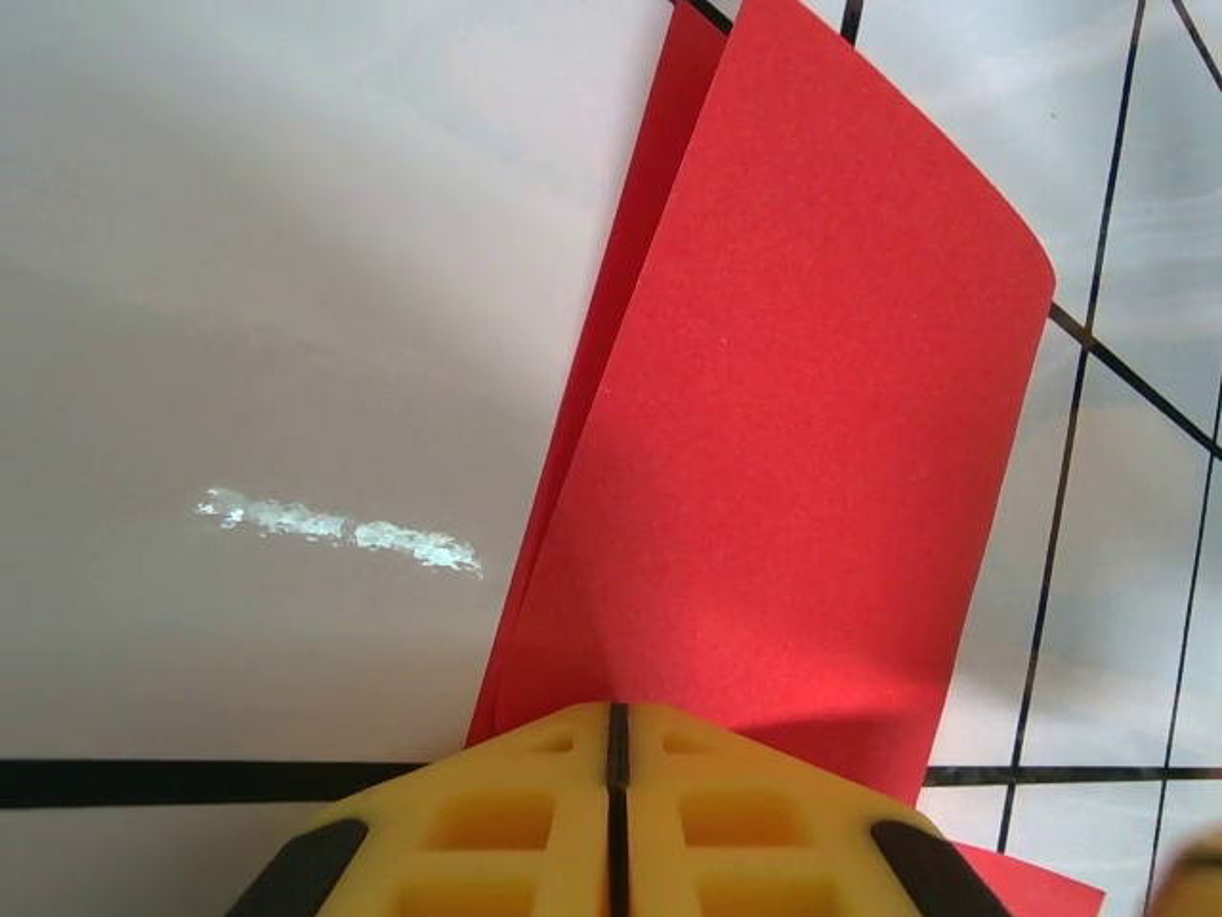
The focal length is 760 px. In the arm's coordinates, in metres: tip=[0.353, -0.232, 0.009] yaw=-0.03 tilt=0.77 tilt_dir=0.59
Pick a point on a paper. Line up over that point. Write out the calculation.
Paper: pixel (802, 383)
Where the gripper would land: (606, 732)
Gap right in the picture ~ 0.036 m
Gap up in the picture ~ 0.045 m
Picture right, in the arm's axes = (cos(yaw), sin(yaw)) = (cos(-0.03), sin(-0.03)) = (1.000, -0.030)
Picture up, in the arm's axes = (-sin(yaw), cos(yaw)) = (0.030, 1.000)
Move = gap right * picture right + gap up * picture up = 0.036 * (1.000, -0.030) + 0.045 * (0.030, 1.000) = (0.037, 0.044) m
New position = tip + move = (0.353, -0.232) + (0.037, 0.044) = (0.390, -0.188) m
Length of the move = sqrt(0.037**2 + 0.044**2) = 0.057 m
Lined up before the move (within 0.02 m)? 0.057 >= 0.02, so no
